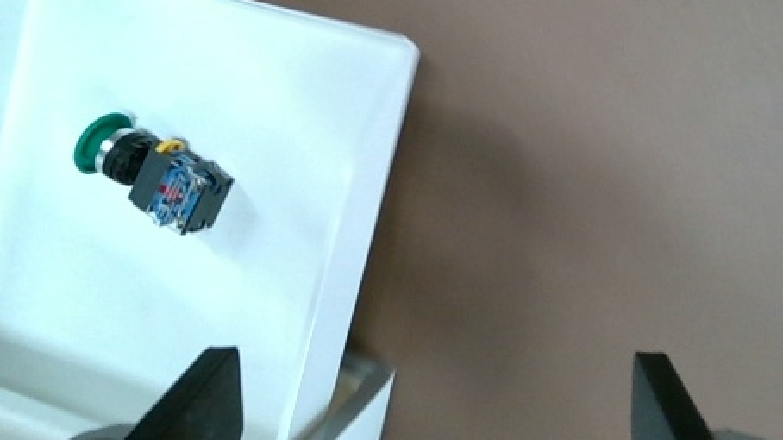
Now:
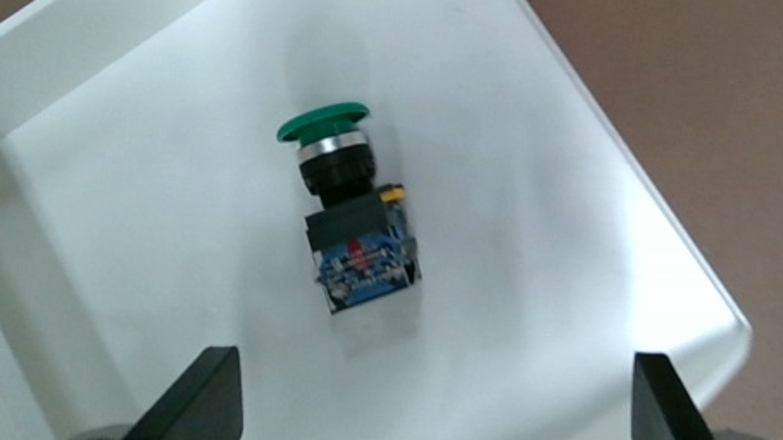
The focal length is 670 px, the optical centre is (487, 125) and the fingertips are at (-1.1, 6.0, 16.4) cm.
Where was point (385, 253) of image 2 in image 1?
[182, 177]
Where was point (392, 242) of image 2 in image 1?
[181, 168]
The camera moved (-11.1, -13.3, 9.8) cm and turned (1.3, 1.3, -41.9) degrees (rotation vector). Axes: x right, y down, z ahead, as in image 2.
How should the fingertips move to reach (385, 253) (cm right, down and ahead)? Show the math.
In image 1: (182, 177)
Lens distortion: small
Corrected for the turn = (182, 177) rotated by (-1.3, -1.3, 41.9) degrees = (204, -33)
Parallax in y = -33 - 253 = -286 px
Pixels from centre = -33 - 125 = -158 px
Depth = (focal length · move down - pixels from centre · move ahead) / parallax = (670 · (-13.3) - (-158) · 9.8) / (-286) = (-8911 - (-1548.4)) / (-286) = -7362.6 / (-286) = 25.7 cm
Right of the camera = (x - centre x) · depth / focal length = (385 - 487) · 25.7 / 670 = -3.9 cm
Down from the camera = (y - centre y) · depth / focal length = (253 - 125) · 25.7 / 670 = 4.9 cm
Offset = (right, down, depth) - fingertips = (-3.9, 4.9, 25.7) - (-1.1, 6.0, 16.4) = (-2.8, -1.1, 9.3) cm
Between the fingers? no
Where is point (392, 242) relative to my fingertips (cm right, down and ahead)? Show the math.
In image 1: (181, 168)
Lens distortion: small
Corrected for the turn = (181, 168) rotated by (-1.3, -1.3, 41.9) degrees = (209, -40)
Parallax in y = -40 - 242 = -282 px
Pixels from centre = -40 - 125 = -165 px
Depth = (focal length · move down - pixels from centre · move ahead) / parallax = (670 · (-13.3) - (-165) · 9.8) / (-282) = (-8911 - (-1617)) / (-282) = -7294 / (-282) = 25.9 cm
Right of the camera = (x - centre x) · depth / focal length = (392 - 487) · 25.9 / 670 = -3.7 cm
Down from the camera = (y - centre y) · depth / focal length = (242 - 125) · 25.9 / 670 = 4.5 cm
Offset = (right, down, depth) - fingertips = (-3.7, 4.5, 25.9) - (-1.1, 6.0, 16.4) = (-2.6, -1.5, 9.5) cm
Between the fingers? no
